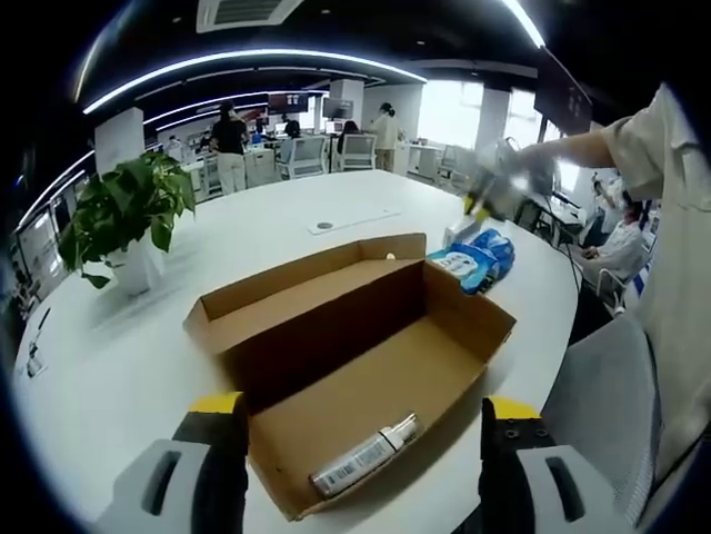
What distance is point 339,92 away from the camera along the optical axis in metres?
4.280

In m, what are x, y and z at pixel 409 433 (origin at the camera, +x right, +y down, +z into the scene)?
(0.042, 0.142, 0.197)

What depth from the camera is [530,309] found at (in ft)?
1.267

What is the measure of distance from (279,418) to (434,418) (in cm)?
17.2

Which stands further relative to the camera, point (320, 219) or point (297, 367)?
point (320, 219)

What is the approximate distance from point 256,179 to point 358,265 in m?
2.850

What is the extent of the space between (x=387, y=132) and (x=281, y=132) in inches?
60.76

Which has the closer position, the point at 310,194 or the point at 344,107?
the point at 310,194

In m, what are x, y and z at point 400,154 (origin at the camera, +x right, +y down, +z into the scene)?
(0.589, -2.348, 3.555)

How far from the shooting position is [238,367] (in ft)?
0.636

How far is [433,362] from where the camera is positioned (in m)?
0.288

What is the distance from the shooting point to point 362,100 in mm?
4689

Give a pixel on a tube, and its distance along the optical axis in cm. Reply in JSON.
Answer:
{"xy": [367, 454], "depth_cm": 17.2}

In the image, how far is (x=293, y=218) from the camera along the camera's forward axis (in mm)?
618

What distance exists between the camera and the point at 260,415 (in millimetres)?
214

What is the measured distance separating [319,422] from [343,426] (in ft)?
0.087

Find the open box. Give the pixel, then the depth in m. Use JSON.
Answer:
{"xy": [356, 356], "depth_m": 0.289}

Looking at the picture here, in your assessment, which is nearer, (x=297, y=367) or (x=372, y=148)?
(x=297, y=367)

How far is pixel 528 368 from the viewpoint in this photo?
0.280 meters
